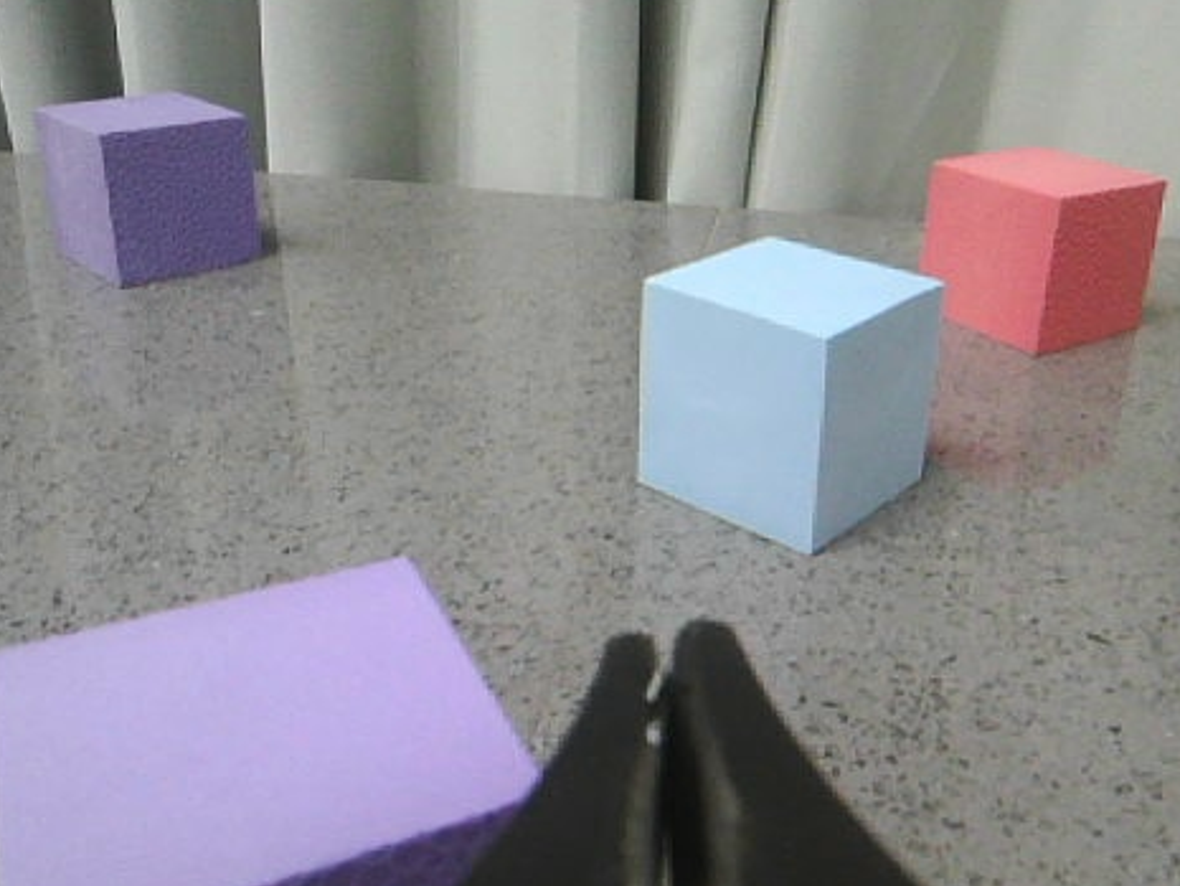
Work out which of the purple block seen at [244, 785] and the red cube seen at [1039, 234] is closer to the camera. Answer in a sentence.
Out of the purple block seen at [244, 785] and the red cube seen at [1039, 234], closest to the camera is the purple block.
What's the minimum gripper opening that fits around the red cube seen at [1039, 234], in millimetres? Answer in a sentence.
Side to side, the width of the red cube seen at [1039, 234] is about 84 millimetres.
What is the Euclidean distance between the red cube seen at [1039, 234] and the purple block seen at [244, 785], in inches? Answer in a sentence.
Going straight from the red cube seen at [1039, 234] to the purple block seen at [244, 785] covers 14.3 inches.
